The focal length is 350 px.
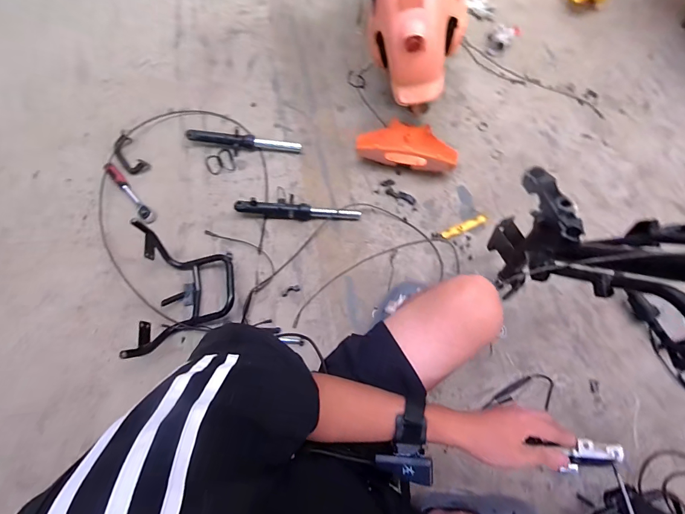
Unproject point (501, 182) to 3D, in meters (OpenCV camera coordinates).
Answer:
(0.493, -0.229, 1.095)

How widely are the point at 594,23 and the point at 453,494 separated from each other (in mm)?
1689

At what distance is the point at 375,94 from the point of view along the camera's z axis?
3.441ft

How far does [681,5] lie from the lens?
1382 mm

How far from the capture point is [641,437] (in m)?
0.869

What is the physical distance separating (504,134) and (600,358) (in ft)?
2.371

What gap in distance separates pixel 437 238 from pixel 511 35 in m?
0.854

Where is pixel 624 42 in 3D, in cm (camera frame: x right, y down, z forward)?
(106.1, -80.5, 133.0)

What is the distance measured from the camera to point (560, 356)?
924 mm

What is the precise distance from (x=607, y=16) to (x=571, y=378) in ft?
4.569

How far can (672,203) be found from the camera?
1.102m

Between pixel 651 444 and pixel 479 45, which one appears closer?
pixel 651 444

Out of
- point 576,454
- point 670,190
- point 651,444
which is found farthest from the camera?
point 670,190

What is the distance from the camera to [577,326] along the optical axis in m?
0.945

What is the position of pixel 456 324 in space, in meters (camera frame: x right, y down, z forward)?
(0.149, 0.088, 0.462)

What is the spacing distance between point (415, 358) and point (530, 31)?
143.2cm

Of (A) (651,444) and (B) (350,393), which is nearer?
(B) (350,393)

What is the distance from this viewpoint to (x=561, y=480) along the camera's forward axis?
0.819m

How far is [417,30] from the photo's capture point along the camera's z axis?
2.745ft

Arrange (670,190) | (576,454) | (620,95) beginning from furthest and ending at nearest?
(620,95) > (670,190) > (576,454)

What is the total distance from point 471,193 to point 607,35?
0.917 m

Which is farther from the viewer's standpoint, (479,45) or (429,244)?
(479,45)

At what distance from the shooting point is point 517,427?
0.410 m
